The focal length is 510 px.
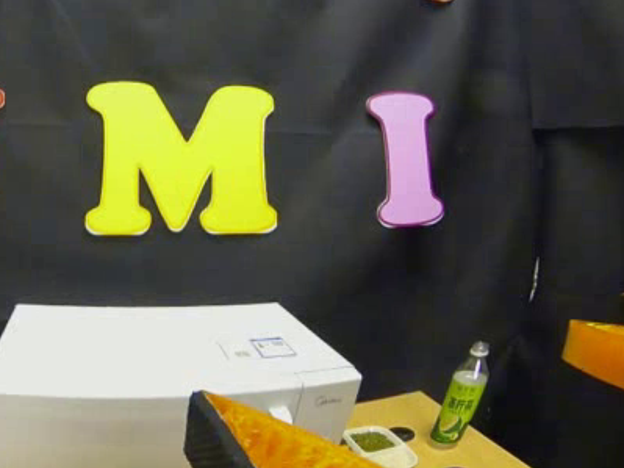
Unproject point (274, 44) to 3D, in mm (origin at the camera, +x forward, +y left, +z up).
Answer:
(865, 46, 386)

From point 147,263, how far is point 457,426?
60.0cm

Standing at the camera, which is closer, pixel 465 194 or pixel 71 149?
pixel 71 149

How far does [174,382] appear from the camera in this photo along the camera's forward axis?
448 mm

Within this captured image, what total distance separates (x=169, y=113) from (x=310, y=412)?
576mm

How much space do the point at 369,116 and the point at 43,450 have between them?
82.2cm

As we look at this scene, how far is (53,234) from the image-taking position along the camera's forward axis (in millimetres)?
704

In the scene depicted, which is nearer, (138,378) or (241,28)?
(138,378)

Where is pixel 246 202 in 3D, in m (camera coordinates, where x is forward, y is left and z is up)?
(0.862, 0.114, 0.061)

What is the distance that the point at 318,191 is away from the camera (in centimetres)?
91.4

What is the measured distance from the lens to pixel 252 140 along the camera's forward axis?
2.817 feet

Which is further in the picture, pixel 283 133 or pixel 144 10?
pixel 283 133

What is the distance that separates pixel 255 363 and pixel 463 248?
2.236 ft

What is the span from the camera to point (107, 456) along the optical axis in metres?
0.42

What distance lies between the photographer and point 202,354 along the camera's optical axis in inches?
20.54

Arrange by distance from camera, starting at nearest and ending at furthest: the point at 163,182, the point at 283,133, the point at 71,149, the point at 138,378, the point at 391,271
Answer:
1. the point at 138,378
2. the point at 71,149
3. the point at 163,182
4. the point at 283,133
5. the point at 391,271

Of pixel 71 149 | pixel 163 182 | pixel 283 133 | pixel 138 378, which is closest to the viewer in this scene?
pixel 138 378

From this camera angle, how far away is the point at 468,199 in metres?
1.06

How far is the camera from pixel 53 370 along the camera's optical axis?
42.3 centimetres

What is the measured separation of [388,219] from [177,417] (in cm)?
64.0

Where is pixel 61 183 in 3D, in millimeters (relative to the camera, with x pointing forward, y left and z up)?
(706, 388, 88)

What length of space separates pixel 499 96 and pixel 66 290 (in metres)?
0.99

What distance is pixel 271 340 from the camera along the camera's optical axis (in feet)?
1.93
